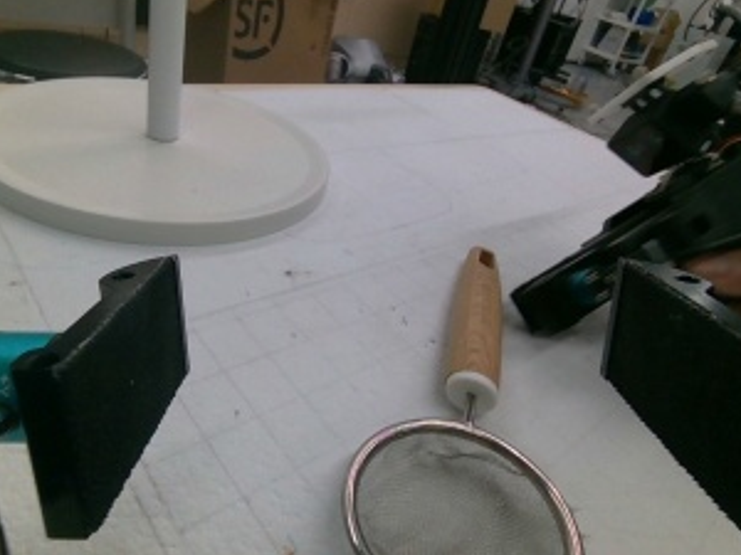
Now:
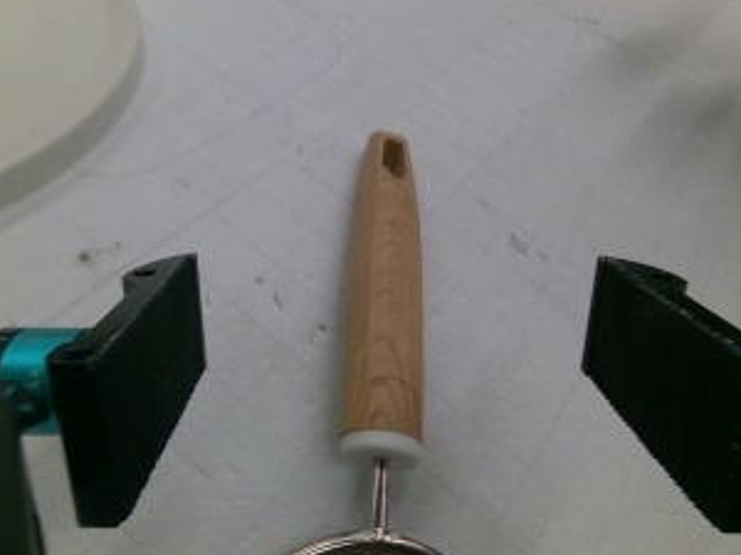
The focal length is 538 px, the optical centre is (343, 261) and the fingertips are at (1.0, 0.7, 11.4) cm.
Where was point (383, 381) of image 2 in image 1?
[476, 351]
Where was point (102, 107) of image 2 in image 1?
[305, 203]
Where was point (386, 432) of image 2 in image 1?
[477, 374]
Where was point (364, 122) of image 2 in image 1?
[465, 245]
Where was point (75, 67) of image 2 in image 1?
[291, 182]
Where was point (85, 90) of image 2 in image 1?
[296, 192]
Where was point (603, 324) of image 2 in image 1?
[625, 327]
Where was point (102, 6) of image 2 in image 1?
[307, 157]
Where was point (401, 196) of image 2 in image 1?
[490, 276]
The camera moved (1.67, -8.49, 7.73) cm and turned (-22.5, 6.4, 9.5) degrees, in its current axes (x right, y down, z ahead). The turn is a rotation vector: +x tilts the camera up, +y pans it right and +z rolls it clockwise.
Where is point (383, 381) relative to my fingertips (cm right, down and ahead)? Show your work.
Match in image 1: (476, 351)
Lens distortion: small
With the camera's turn undone = (476, 351) rotated by (22.5, -6.4, -9.5) degrees = (410, 119)
Parallax in y = 119 − 381 = -262 px
Pixels from centre = 119 − 261 = -142 px
Depth = (focal length × move down − pixels from centre × move ahead) / parallax = (538 × (-8.49) − (-142) × 7.73) / (-262) = (-4567.62 − (-1097.66)) / (-262) = -3469.96 / (-262) = 13.2 cm
Right of the camera = (x − centre x) × depth / focal length = (383 − 343) × 13.2 / 538 = 1.0 cm
Down from the camera = (y − centre y) × depth / focal length = (381 − 261) × 13.2 / 538 = 2.9 cm
Offset = (right, down, depth) − fingertips = (1.0, 2.9, 13.2) − (1.0, 0.7, 11.4) = (0.0, 2.2, 1.8) cm
Would closing now pinch that exact spot? no
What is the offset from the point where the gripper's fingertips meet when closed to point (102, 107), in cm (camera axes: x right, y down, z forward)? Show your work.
Match in image 1: (305, 203)
Lens distortion: small
With the camera's turn undone = (305, 203) rotated by (22.5, -6.4, -9.5) degrees = (204, -21)
Parallax in y = -21 − 107 = -128 px
Pixels from centre = -21 − 261 = -282 px
Depth = (focal length × move down − pixels from centre × move ahead) / parallax = (538 × (-8.49) − (-282) × 7.73) / (-128) = (-4567.62 − (-2179.86)) / (-128) = -2387.76 / (-128) = 18.7 cm
Right of the camera = (x − centre x) × depth / focal length = (102 − 343) × 18.7 / 538 = -8.4 cm
Down from the camera = (y − centre y) × depth / focal length = (107 − 261) × 18.7 / 538 = -5.4 cm
Offset = (right, down, depth) − fingertips = (-8.4, -5.4, 18.7) − (1.0, 0.7, 11.4) = (-9.4, -6.1, 7.3) cm
Would closing now pinch that exact spot? no
